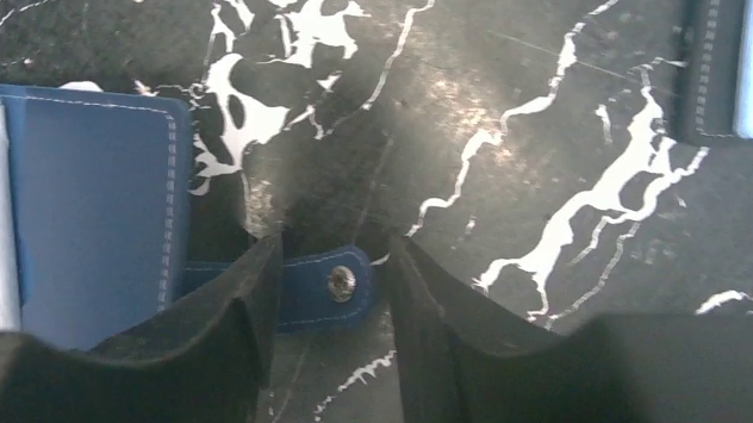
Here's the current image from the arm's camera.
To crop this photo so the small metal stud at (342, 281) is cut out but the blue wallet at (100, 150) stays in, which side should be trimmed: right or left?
right
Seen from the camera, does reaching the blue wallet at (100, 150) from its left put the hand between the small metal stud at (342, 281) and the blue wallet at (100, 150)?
no
